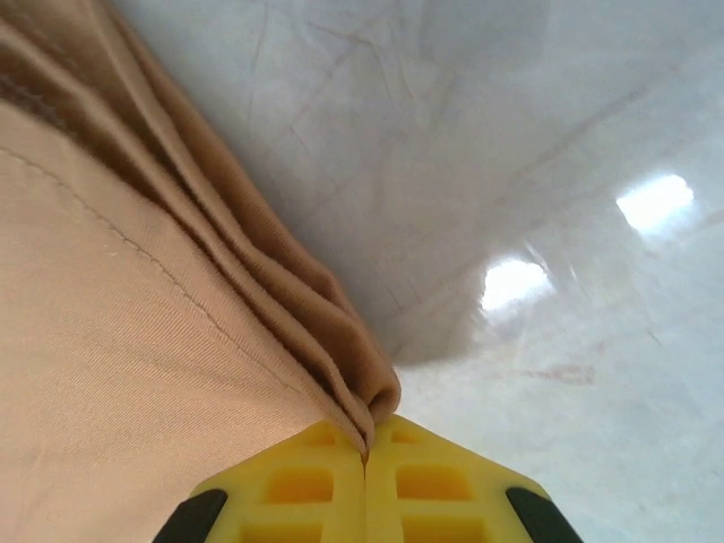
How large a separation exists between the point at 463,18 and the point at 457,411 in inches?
3.20

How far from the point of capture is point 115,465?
0.132 metres

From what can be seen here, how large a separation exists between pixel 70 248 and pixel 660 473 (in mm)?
144

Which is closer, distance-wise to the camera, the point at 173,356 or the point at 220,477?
the point at 220,477

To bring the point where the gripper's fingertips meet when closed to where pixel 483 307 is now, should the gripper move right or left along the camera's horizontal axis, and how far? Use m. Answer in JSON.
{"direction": "right", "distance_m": 0.024}

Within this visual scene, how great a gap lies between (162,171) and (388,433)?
0.207 ft

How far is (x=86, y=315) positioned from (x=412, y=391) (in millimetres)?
77

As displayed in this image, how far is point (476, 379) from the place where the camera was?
0.325 ft

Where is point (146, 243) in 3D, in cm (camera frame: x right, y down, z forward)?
(-4.1, -0.6, 8.7)

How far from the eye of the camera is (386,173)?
78mm

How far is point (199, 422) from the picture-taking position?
11.2cm

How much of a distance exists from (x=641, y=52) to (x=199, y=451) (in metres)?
0.129

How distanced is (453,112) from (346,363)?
0.050 meters

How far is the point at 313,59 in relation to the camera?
70mm

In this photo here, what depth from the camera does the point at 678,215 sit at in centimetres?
7.4

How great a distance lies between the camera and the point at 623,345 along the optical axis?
0.291 feet

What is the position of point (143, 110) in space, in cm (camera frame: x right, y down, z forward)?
(-3.6, -2.8, 7.5)

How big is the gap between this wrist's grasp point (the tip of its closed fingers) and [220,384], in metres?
0.036

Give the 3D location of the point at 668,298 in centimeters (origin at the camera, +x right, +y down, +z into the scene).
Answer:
(5.8, 0.5, 8.2)

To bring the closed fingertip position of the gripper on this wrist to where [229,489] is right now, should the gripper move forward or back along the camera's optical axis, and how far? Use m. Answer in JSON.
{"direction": "back", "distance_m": 0.029}

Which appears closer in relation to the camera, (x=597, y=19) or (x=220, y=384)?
(x=597, y=19)

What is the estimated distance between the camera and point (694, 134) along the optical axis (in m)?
0.067

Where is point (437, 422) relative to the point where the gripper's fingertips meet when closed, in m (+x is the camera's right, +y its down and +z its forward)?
(0.018, 0.001, 0.015)

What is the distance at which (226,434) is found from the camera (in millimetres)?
113

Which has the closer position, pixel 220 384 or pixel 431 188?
pixel 431 188
